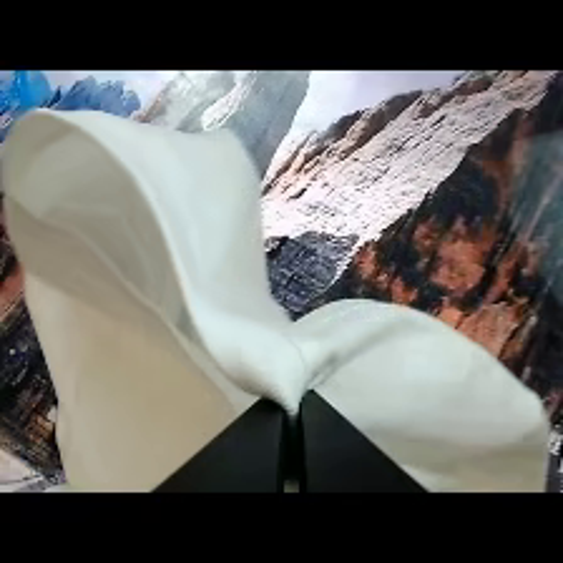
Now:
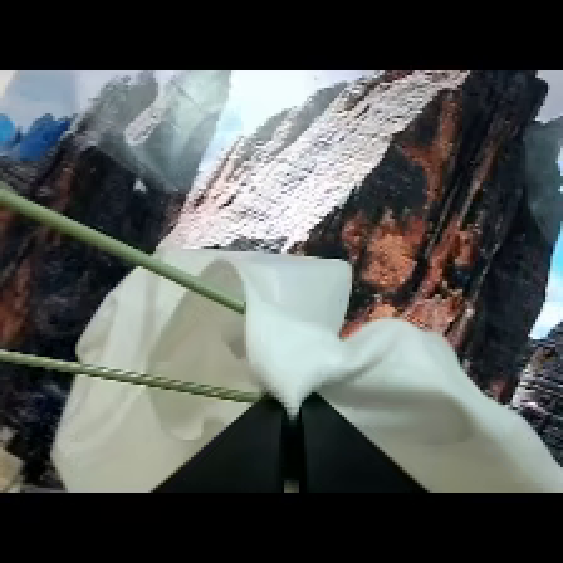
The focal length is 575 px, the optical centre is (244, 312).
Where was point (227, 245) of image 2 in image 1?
[296, 237]
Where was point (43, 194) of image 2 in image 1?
hidden
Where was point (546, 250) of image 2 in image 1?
out of view
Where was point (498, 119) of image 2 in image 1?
out of view
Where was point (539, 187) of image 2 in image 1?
out of view
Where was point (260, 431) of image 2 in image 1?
on the gripper
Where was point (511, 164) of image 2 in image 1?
out of view
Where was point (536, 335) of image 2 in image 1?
out of view
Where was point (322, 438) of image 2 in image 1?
on the gripper
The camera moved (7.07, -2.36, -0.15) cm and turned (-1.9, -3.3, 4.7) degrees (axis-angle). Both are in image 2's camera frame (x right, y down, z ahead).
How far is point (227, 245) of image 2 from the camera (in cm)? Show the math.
Same point in image 1: (296, 237)
Lens distortion: small
With the camera's turn undone = (296, 237) rotated by (1.9, 3.3, -4.7) degrees = (323, 212)
Parallax in x = 323 - 227 = 96 px
Pixels from centre = 323 - 244 = 79 px
Depth = (focal length * move right - pixels from centre * move ahead) / parallax = (575 * 7.07 - 79 * (-0.15)) / 96 = (4065.25 - (-11.85)) / 96 = 4077.1 / 96 = 42.5 cm
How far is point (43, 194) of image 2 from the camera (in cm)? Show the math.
Same point in image 1: hidden, so can't triangulate
Estimated depth ≈ 44.9 cm
